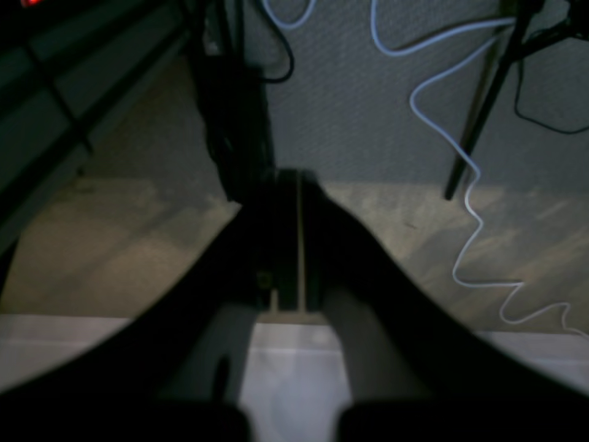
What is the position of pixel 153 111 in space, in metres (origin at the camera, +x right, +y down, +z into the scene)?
(-0.287, -0.224, 0.688)

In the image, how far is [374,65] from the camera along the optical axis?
599 millimetres

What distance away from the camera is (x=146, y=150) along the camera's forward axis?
751 mm

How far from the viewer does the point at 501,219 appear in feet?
2.785

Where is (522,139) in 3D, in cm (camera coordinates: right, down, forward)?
(47.6, -17.1, 69.6)

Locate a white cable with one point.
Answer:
(467, 201)

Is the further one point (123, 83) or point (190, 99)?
point (190, 99)

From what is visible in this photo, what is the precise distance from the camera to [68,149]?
0.187 meters

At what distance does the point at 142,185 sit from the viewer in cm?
81.8

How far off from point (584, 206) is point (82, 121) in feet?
3.444

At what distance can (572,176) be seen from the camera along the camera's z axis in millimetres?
761

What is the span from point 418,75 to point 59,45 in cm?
58.2

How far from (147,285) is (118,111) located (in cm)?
97.5

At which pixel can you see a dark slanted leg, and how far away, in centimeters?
(479, 116), 65.7 centimeters

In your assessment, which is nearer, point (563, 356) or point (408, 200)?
point (408, 200)

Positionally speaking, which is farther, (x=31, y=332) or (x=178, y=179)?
(x=31, y=332)

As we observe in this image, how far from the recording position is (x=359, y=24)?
0.552 metres

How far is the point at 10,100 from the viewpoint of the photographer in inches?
5.92

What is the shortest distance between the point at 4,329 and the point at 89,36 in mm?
1499
